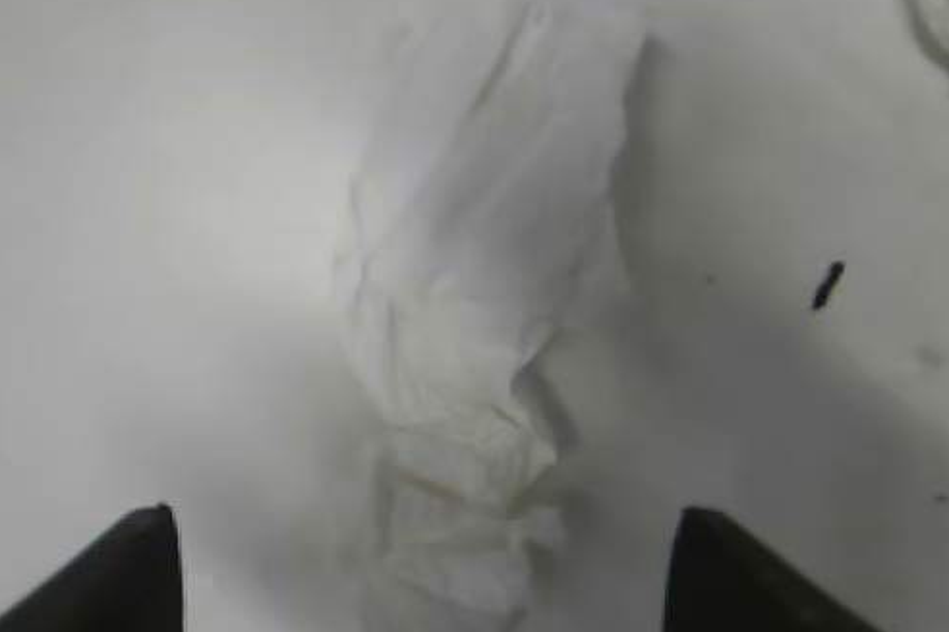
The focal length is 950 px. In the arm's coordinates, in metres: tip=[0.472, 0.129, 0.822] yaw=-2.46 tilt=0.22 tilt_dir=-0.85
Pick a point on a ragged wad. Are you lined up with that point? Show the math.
Ragged wad: at (476, 379)
Going straight down, the gripper lands at: (415, 451)
Gap right in the image: about 0.011 m
Gap up in the image: about 0.013 m
Image right, in the arm's axes = (cos(yaw), sin(yaw)) = (cos(-2.46), sin(-2.46)) = (-0.777, -0.630)
Image up, in the arm's axes = (-sin(yaw), cos(yaw)) = (0.630, -0.777)
Move = gap right * image right + gap up * image up = 0.011 * (-0.777, -0.630) + 0.013 * (0.630, -0.777) = (0.000, -0.017) m
Target = tip + move = (0.472, 0.129) + (0.000, -0.017) = (0.472, 0.112) m
Length of the move = sqrt(0.000^2 + (-0.017)^2) = 0.017 m
Lined up (within 0.02 m)? 0.017 < 0.02, so yes
